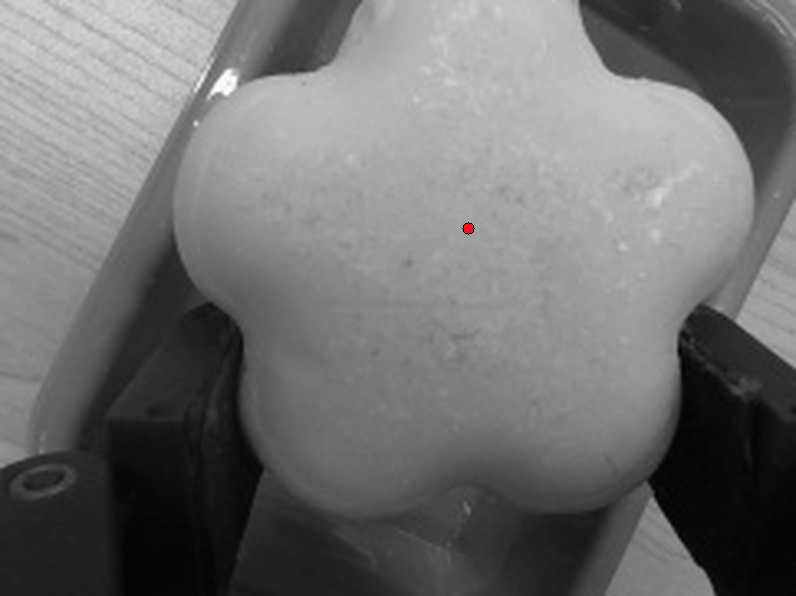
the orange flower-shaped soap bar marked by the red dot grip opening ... 6.0 cm.
